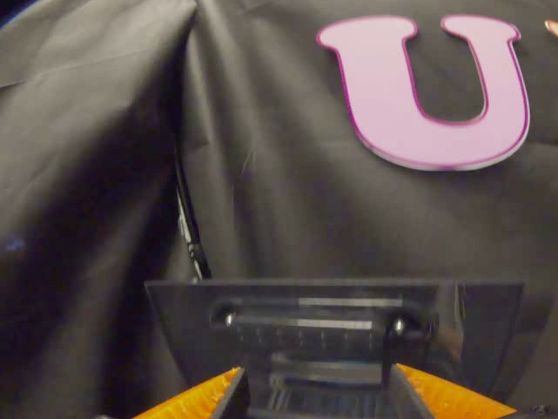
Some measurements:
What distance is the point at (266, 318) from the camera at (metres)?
Maybe 0.213 metres.

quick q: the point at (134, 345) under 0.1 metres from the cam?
No.

